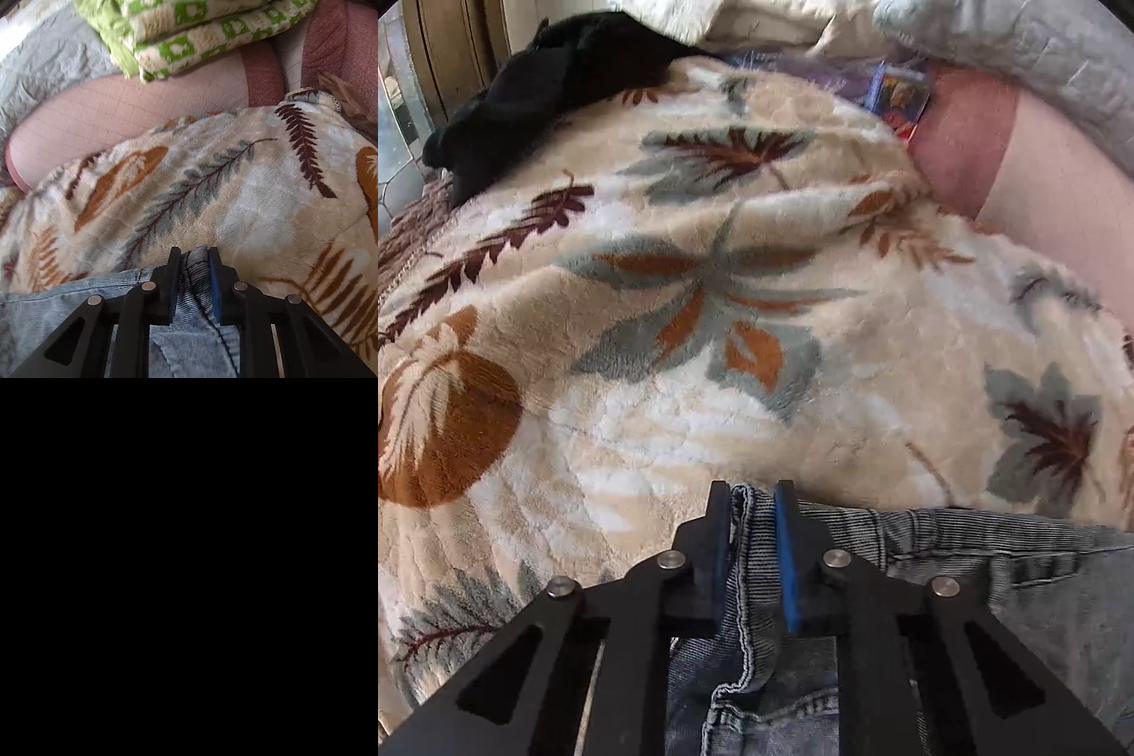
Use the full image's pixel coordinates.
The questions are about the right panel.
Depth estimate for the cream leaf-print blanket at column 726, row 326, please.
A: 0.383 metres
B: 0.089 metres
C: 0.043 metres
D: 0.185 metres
D
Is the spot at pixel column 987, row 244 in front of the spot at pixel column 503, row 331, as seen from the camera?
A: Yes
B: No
B
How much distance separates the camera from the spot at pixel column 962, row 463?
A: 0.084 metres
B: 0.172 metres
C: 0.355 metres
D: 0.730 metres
B
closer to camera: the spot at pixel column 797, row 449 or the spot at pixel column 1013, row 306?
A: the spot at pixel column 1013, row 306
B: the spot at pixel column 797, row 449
B
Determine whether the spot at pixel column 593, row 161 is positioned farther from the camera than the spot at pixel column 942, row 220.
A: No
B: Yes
A
